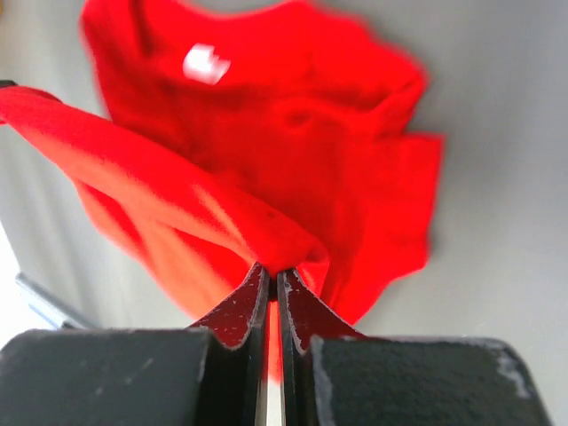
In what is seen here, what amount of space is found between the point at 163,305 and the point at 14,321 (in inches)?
24.52

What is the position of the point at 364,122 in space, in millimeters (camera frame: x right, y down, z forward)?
(40, -46, 171)

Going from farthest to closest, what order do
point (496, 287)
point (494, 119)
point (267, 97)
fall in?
1. point (267, 97)
2. point (496, 287)
3. point (494, 119)

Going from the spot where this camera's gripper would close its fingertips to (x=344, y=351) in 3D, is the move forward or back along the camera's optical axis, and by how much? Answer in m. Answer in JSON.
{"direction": "back", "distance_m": 0.116}

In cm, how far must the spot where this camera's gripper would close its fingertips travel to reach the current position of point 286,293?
4.9

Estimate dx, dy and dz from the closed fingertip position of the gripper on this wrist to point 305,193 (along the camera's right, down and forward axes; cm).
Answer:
(1.7, -3.4, 6.0)

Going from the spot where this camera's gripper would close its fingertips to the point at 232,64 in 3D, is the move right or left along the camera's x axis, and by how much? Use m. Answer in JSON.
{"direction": "left", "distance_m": 0.026}

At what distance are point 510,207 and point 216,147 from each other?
17.4 centimetres

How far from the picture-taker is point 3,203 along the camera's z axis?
566mm

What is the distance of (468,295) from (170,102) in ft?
0.738

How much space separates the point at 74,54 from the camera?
297 millimetres

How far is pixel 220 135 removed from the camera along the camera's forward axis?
23.0 cm

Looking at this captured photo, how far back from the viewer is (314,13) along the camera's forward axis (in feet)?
0.544

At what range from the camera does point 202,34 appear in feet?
0.683

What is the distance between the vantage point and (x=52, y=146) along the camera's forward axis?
0.640 ft

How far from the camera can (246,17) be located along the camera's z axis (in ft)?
0.614

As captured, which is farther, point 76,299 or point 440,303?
point 76,299

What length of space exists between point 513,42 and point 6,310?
0.971 m

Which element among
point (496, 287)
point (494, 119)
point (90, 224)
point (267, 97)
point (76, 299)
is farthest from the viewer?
point (76, 299)

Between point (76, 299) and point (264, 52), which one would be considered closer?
point (264, 52)

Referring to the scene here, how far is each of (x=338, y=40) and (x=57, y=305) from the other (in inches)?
26.75

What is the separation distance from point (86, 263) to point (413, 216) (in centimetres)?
44.2

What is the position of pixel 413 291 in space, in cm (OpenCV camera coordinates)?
(7.5, 4.4, 20.1)

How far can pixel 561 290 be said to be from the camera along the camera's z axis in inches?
6.21

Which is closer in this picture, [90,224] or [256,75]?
[256,75]

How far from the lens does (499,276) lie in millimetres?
171

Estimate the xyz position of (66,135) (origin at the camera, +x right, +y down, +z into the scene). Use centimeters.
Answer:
(-12.1, -4.5, 19.1)
